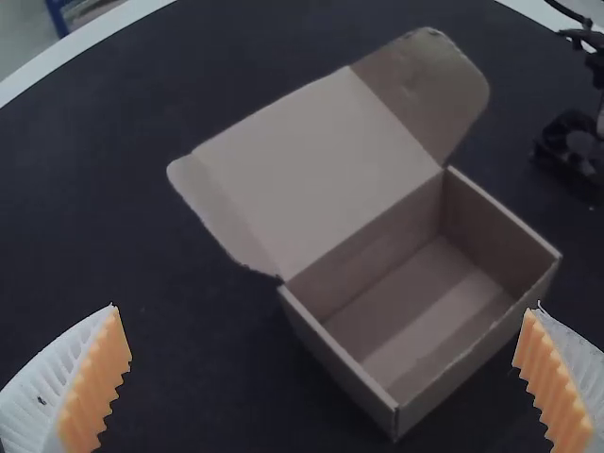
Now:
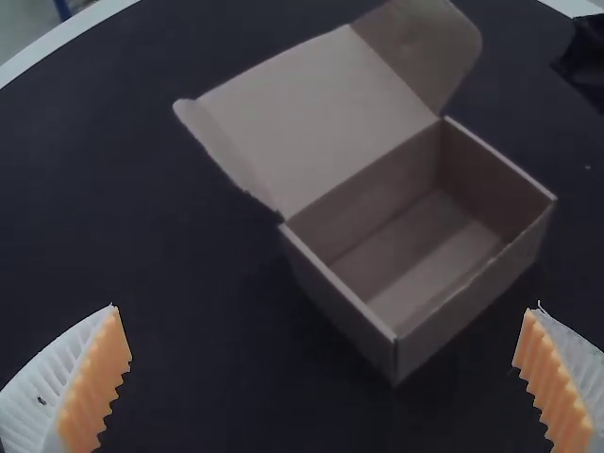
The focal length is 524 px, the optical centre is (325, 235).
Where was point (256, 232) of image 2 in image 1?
[255, 281]
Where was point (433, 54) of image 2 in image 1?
[438, 101]
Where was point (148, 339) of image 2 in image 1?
[149, 389]
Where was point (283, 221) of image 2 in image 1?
[283, 283]
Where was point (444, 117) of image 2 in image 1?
[447, 167]
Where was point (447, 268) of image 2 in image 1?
[449, 320]
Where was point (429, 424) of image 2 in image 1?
out of view
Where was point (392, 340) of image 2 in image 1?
[393, 409]
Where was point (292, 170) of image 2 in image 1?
[291, 229]
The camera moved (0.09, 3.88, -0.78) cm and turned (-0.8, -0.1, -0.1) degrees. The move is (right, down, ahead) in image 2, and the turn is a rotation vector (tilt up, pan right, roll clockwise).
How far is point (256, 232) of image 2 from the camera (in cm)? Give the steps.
In image 1: (255, 281)
Lens distortion: small
Without the rotation = (255, 281) rotated by (0.8, 0.1, 0.1) degrees = (256, 274)
Parallax in y = 274 - 232 = 42 px
Pixels from centre = 274 - 235 = 39 px
Depth = (focal length * move down - pixels from centre * move ahead) / parallax = (524 * 3.88 - 39 * (-0.78)) / 42 = (2033.12 - (-30.42)) / 42 = 2063.54 / 42 = 49.1 cm
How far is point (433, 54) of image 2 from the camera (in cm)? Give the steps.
In image 1: (438, 101)
Lens distortion: too large to triangulate
Depth by eye ≈ 39.9 cm
